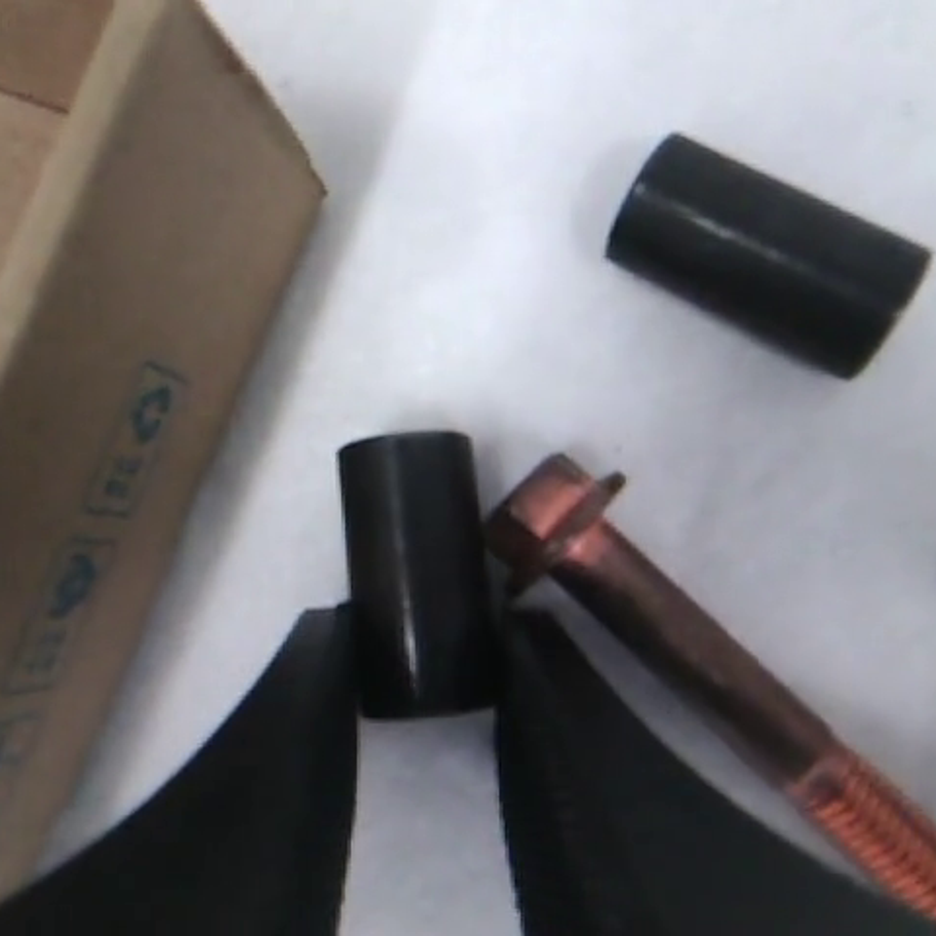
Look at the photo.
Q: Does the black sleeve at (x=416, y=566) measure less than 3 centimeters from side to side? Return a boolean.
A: True
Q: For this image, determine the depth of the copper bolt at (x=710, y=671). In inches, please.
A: 4.1 inches
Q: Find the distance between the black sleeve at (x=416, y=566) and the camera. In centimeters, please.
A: 10.8 centimeters
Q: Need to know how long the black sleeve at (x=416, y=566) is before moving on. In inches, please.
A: 1.2 inches
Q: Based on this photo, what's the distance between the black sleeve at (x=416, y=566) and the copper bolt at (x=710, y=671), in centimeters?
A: 3.4 centimeters
